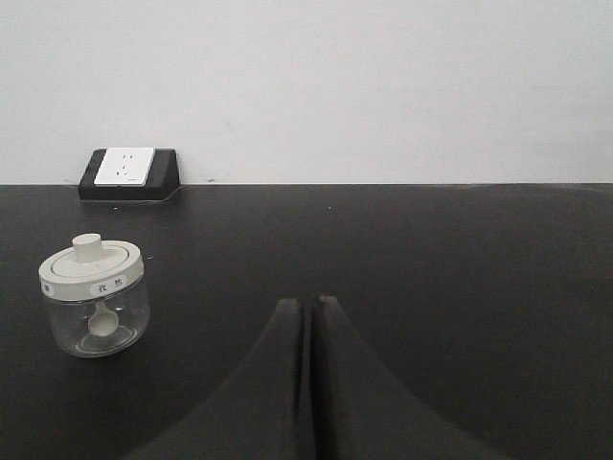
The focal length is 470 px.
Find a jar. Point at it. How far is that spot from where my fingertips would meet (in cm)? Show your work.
Where the fingertips would meet: at (307, 332), depth ≈ 12.0 cm
Jar: at (94, 297), depth ≈ 37.8 cm
Forward = object depth - fingertip depth = 37.8 - 12.0 = 25.8 cm
Right of the fingertips ≈ -16.8 cm
Down from the fingertips ≈ 3.6 cm
Distance = √(forward² + right² + down²) = √(25.8² + (-16.8)² + 3.6²) = 31.0 cm
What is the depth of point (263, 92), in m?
0.820
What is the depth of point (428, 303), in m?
0.493
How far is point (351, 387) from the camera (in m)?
0.078
